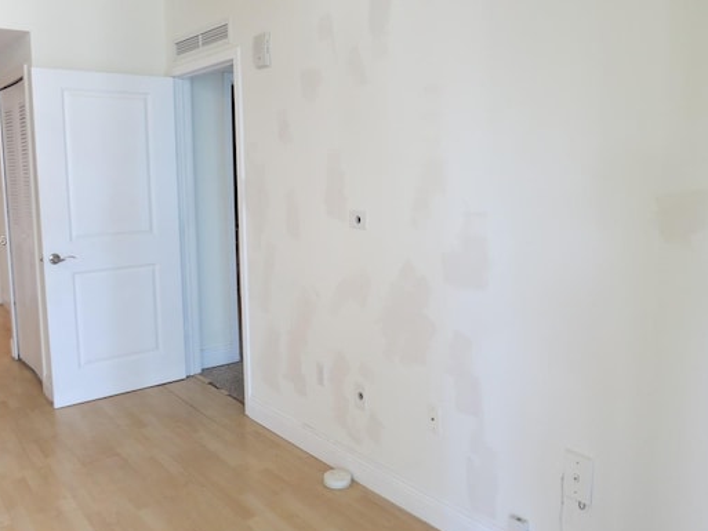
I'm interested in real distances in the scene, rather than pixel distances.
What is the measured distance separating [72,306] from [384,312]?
2.16 metres

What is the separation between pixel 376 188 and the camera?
2508 millimetres

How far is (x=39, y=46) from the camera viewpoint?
3560mm

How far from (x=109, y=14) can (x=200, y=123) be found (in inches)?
33.7

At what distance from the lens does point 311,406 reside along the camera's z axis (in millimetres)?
3074

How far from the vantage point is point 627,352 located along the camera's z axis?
1.75m

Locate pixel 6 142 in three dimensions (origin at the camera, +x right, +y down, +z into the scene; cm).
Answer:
(-246, -87, 429)

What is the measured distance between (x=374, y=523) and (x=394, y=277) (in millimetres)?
995

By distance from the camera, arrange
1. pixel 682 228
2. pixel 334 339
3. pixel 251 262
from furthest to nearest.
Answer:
pixel 251 262, pixel 334 339, pixel 682 228

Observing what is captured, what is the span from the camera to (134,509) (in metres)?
2.63

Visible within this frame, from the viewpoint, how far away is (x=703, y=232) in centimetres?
155

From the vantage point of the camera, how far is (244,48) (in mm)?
3204

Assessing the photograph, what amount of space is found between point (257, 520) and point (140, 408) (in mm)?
1481

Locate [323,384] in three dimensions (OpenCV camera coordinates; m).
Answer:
(-0.15, 0.57, 2.97)

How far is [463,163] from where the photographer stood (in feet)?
7.00

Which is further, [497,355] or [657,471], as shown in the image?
[497,355]

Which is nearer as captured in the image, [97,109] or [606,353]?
[606,353]

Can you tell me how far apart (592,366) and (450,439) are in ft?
2.33

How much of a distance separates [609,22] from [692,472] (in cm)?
126

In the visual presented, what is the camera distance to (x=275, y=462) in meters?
3.01

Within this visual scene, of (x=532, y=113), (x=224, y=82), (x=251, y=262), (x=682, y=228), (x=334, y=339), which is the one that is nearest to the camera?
(x=682, y=228)

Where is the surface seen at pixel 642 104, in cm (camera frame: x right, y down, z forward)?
(79, -44, 163)

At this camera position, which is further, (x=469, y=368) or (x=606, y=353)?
(x=469, y=368)
